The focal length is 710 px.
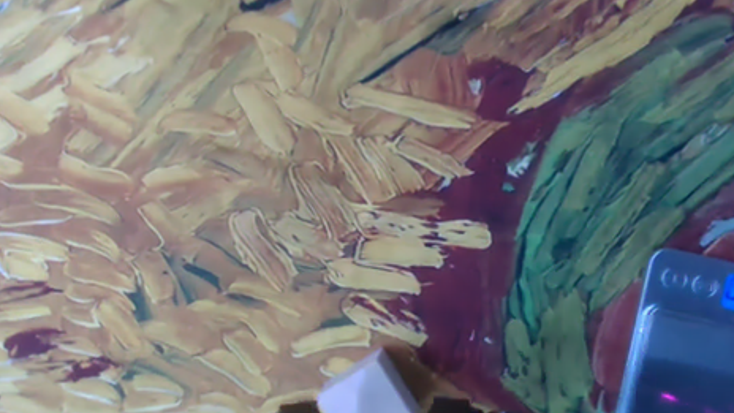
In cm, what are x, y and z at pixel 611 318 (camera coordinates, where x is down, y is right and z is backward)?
(4.8, 10.5, -30.4)

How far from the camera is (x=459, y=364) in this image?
30.9 centimetres

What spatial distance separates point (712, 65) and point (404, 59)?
0.132m

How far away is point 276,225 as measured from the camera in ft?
1.045

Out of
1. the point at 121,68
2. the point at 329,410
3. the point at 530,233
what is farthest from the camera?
the point at 121,68

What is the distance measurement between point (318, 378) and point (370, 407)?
0.127ft

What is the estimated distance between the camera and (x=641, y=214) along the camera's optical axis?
0.304m

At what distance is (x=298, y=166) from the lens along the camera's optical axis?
0.318m

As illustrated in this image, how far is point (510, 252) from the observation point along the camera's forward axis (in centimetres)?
30.7

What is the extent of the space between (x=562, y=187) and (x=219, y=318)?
0.162 m

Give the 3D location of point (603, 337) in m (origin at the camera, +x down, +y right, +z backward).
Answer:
(0.056, 0.101, -0.304)

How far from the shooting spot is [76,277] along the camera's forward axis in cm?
32.7

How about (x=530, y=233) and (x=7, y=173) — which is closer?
(x=530, y=233)

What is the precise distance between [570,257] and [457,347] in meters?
0.062

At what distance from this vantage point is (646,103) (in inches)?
12.01

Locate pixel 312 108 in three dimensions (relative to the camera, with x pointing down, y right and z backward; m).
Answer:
(-0.044, -0.024, -0.318)

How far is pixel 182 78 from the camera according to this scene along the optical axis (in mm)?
325

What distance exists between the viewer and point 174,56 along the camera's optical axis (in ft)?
1.068

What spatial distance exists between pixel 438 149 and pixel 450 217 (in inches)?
1.19

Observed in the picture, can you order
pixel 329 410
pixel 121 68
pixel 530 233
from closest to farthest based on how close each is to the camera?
pixel 329 410 < pixel 530 233 < pixel 121 68

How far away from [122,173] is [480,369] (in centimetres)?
18.2

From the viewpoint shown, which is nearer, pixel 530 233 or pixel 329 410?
pixel 329 410

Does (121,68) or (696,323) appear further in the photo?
(121,68)
